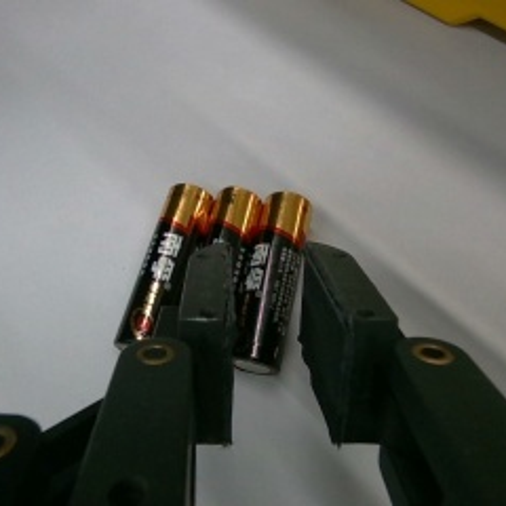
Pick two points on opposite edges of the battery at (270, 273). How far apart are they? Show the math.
Actual span ≈ 5.0 cm
Edges: (252, 372), (286, 191)
Apparent span = √((286 − 252)² + (372 − 191)²) = 184 px
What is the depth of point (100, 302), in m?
0.13
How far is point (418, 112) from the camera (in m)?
0.15
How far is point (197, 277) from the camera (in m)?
0.08
